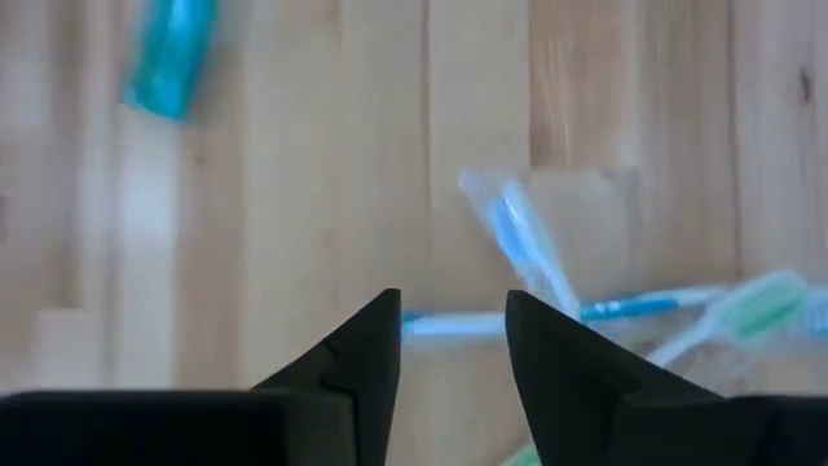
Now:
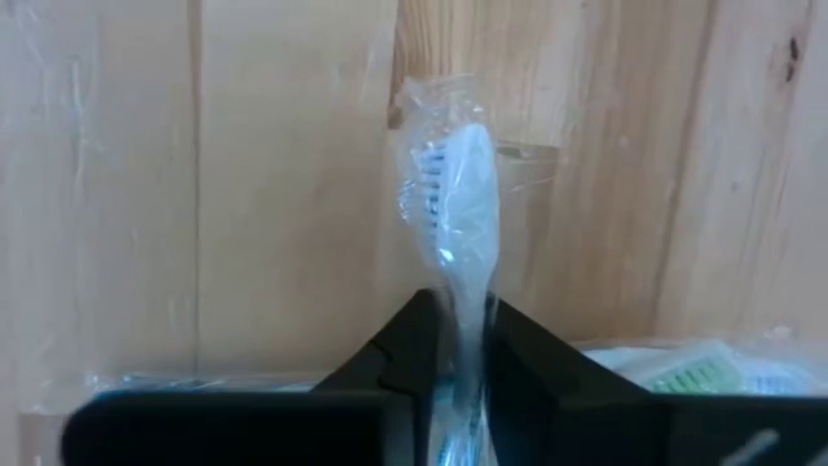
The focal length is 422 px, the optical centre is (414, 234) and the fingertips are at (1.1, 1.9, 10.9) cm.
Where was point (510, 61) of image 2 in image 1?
[599, 125]
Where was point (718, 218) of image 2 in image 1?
[776, 199]
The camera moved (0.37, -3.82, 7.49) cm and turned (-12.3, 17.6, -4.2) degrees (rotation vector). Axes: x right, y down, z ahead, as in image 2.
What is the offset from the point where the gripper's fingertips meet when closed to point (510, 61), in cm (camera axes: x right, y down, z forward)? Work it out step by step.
Same point in image 1: (599, 125)
Lens distortion: small
With the camera's turn undone = (599, 125) rotated by (12.3, -17.6, 4.2) degrees = (477, 45)
Disparity in x = 477 - 510 = -33 px
Pixels from centre = 477 - 414 = 63 px
Depth = (focal length * move right - pixels from centre * move ahead) / disparity = (422 * 0.37 - 63 * 7.49) / (-33) = (156.14 - 471.87) / (-33) = -315.73 / (-33) = 9.6 cm
Right of the camera = (x - centre x) * depth / focal length = (510 - 414) * 9.6 / 422 = 2.2 cm
Down from the camera = (y - centre y) * depth / focal length = (61 - 234) * 9.6 / 422 = -3.9 cm
Offset = (right, down, depth) - fingertips = (2.2, -3.9, 9.6) - (1.1, 1.9, 10.9) = (1.1, -5.8, -1.3) cm
If I closed now, would that point be between the fingertips? no
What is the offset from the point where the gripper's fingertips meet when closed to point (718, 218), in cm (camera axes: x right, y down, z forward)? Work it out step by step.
Same point in image 1: (776, 199)
Lens distortion: small
With the camera's turn undone = (776, 199) rotated by (12.3, -17.6, 4.2) degrees = (605, 138)
Disparity in x = 605 - 718 = -113 px
Pixels from centre = 605 - 414 = 191 px
Depth = (focal length * move right - pixels from centre * move ahead) / disparity = (422 * 0.37 - 191 * 7.49) / (-113) = (156.14 - 1430.59) / (-113) = -1274.45 / (-113) = 11.3 cm
Right of the camera = (x - centre x) * depth / focal length = (718 - 414) * 11.3 / 422 = 8.1 cm
Down from the camera = (y - centre y) * depth / focal length = (218 - 234) * 11.3 / 422 = -0.4 cm
Offset = (right, down, depth) - fingertips = (8.1, -0.4, 11.3) - (1.1, 1.9, 10.9) = (7.0, -2.3, 0.4) cm
If I closed now, would that point be between the fingertips? no
